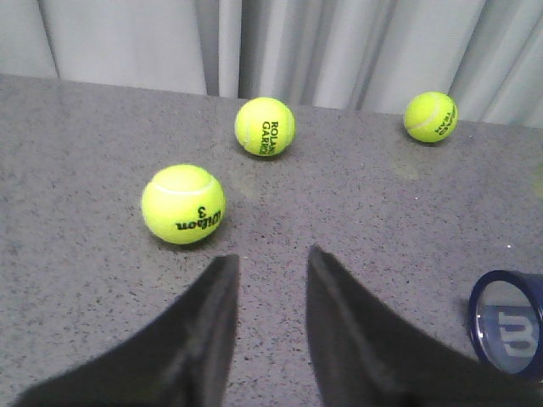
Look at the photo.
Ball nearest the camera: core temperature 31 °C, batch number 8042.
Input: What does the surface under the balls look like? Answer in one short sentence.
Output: It is a flat, grey, speckled surface.
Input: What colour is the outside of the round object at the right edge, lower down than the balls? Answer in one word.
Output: Blue
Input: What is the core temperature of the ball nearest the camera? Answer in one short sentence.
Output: Its core temperature is 31 °C.
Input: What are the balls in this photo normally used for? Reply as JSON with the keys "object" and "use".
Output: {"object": "tennis ball", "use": "playing tennis"}
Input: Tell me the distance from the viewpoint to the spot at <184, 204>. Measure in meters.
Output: 0.327
